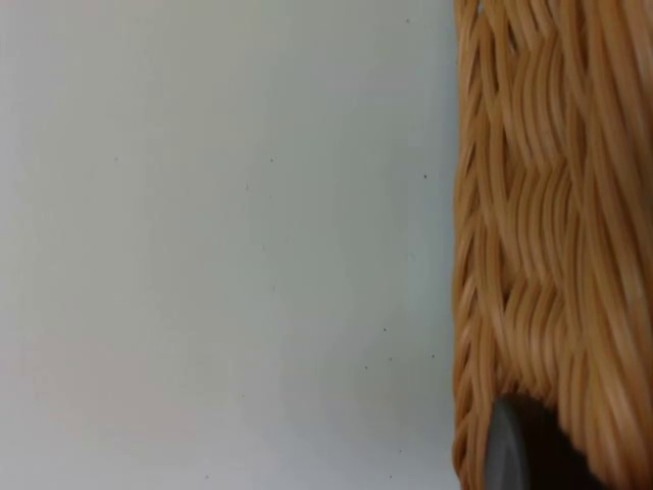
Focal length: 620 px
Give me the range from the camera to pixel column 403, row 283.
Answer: 25.0 cm
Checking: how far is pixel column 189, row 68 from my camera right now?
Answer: 21.1 cm
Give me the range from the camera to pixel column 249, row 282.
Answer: 21.8 cm
